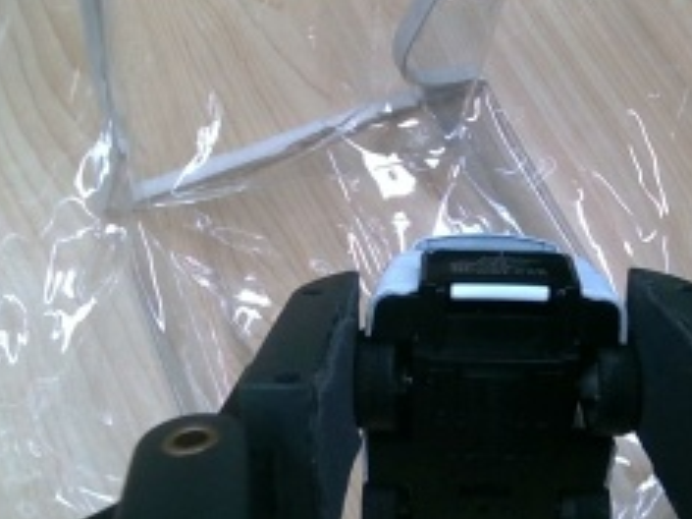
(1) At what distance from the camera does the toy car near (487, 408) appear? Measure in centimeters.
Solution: 9.2
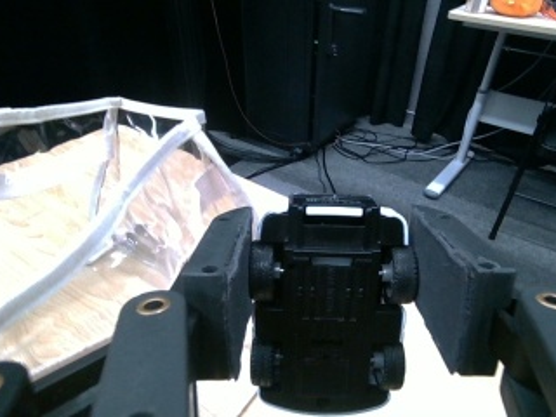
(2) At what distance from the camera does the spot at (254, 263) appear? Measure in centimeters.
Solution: 9.5
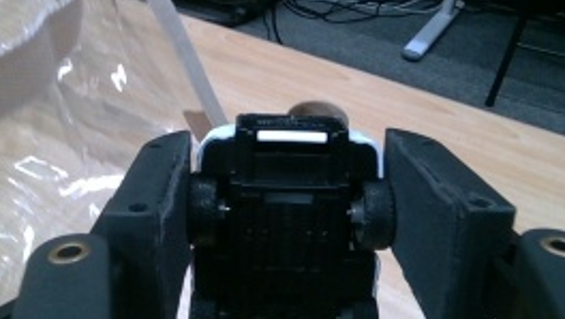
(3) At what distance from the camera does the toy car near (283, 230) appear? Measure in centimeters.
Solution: 9.5
